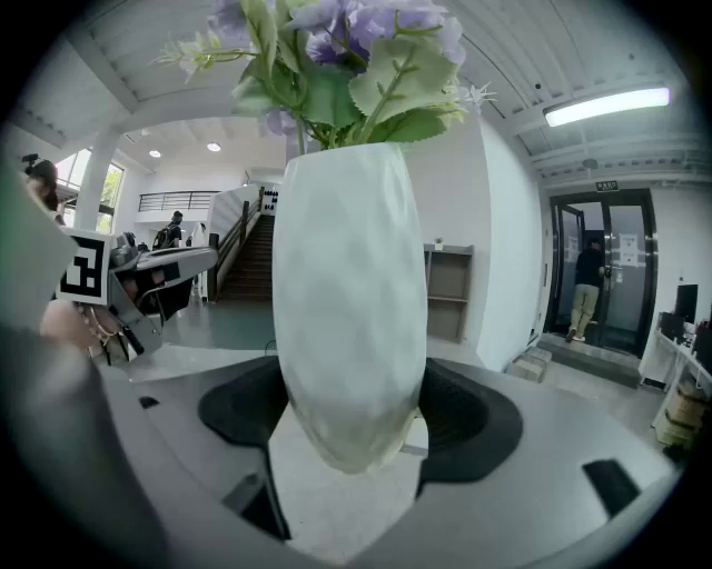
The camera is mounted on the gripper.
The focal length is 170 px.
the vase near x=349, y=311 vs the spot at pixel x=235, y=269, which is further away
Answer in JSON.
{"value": "spot at pixel x=235, y=269"}
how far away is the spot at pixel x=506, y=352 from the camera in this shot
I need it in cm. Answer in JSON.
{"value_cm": 112.3}
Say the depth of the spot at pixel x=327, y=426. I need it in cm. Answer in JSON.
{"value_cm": 6.2}
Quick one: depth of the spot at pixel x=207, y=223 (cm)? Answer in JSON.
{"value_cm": 249.7}
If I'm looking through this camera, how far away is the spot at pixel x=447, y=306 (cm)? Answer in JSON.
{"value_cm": 104.2}
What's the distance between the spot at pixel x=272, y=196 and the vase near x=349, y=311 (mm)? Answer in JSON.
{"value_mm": 8427}
